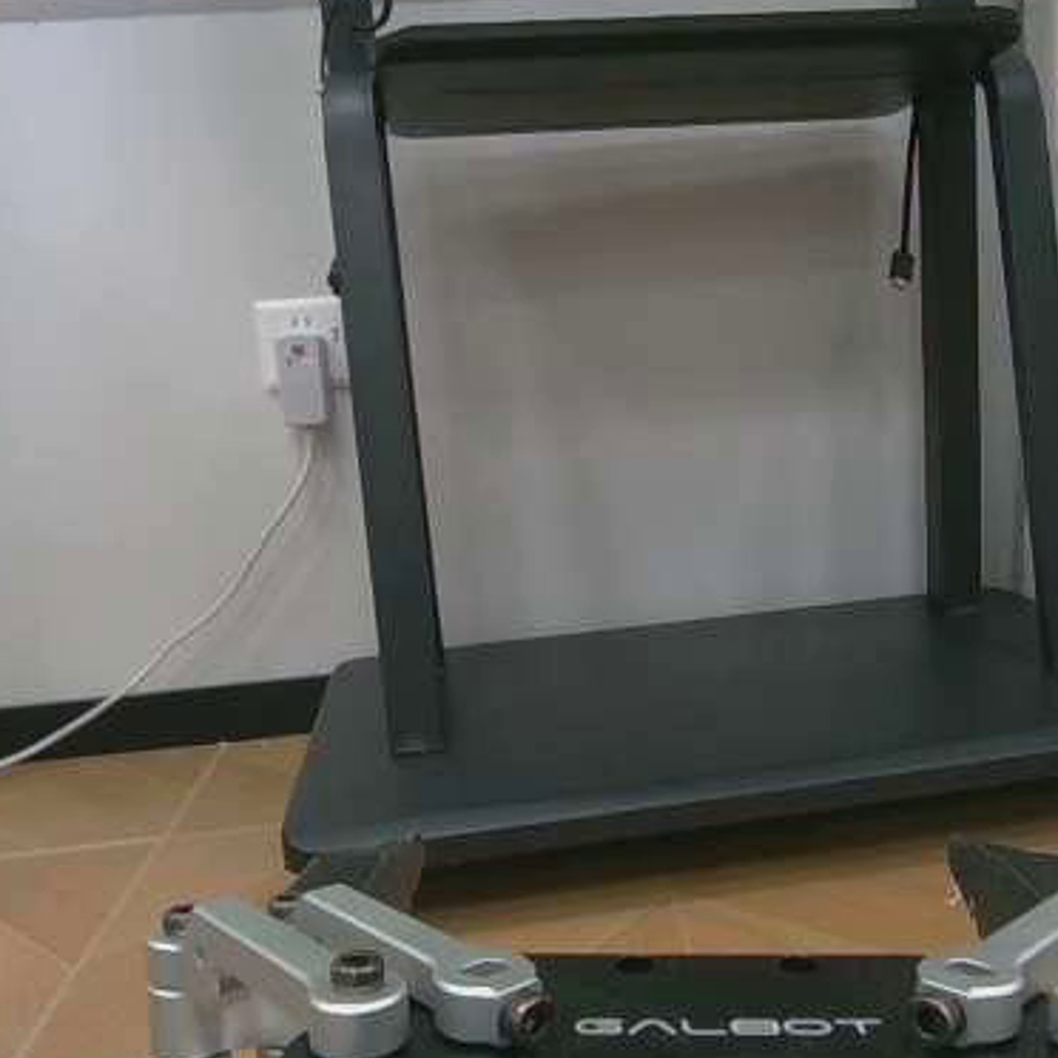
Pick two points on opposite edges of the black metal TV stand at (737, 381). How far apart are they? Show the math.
True size: about 55.1 cm
Opposite edges: (706, 17), (775, 813)
Size in the image = sqrt((775 - 706)^2 + (813 - 17)^2) = 799 px
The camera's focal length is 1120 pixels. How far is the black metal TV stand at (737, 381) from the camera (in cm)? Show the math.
Depth = focal length * true size / size in the image = 1120 * 55.1 / 799 = 77.2 cm
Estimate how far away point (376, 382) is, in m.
0.809
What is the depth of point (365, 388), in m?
0.805
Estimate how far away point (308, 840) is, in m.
0.688
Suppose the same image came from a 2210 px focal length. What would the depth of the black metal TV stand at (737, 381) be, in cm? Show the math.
Depth = focal length * true size / size in the image = 2210 * 55.1 / 799 = 152.4 cm
